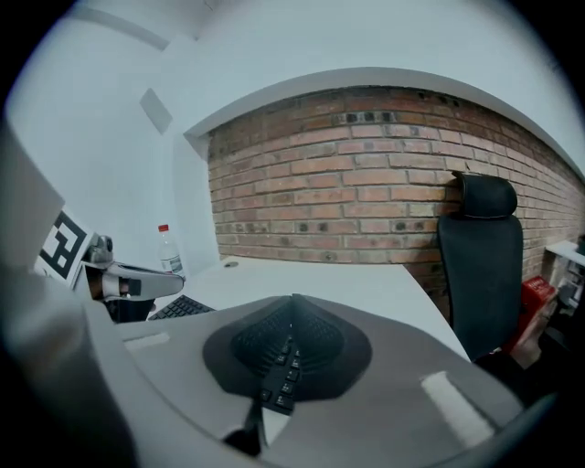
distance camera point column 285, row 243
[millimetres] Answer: About 585 mm.
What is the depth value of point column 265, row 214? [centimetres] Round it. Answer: About 59 cm.
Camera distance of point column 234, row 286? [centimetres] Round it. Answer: About 42 cm.
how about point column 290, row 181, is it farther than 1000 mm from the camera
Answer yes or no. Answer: No.
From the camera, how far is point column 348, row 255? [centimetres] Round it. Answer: About 51 cm.
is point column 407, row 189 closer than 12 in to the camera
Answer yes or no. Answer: No.
